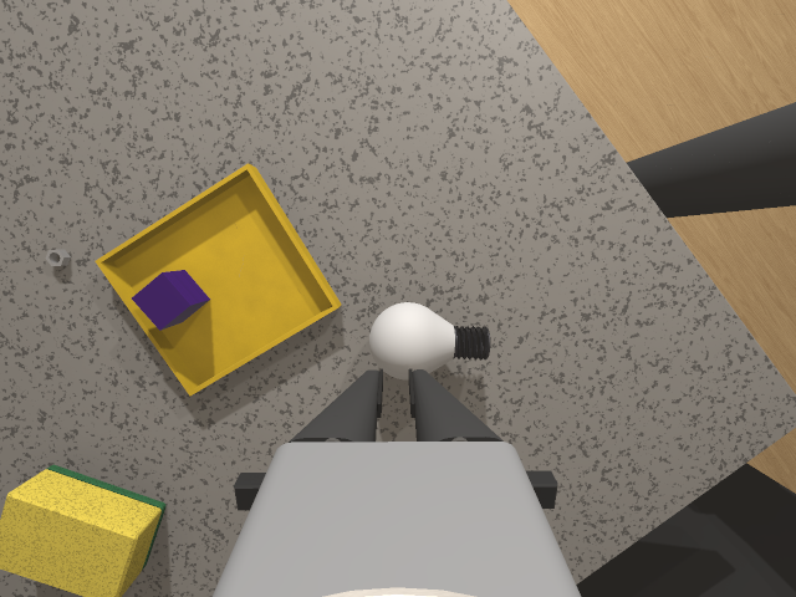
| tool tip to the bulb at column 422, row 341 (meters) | 0.091 |
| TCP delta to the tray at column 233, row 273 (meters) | left: 0.131 / up: 0.013 / forward: 0.146 |
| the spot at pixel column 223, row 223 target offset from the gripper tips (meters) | left: 0.136 / up: 0.051 / forward: 0.153 |
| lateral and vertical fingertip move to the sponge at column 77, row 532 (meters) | left: 0.248 / down: 0.178 |
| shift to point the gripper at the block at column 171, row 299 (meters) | left: 0.164 / up: 0.001 |
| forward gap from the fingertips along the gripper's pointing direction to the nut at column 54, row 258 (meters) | 0.149 |
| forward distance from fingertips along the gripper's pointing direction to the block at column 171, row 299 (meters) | 0.113 |
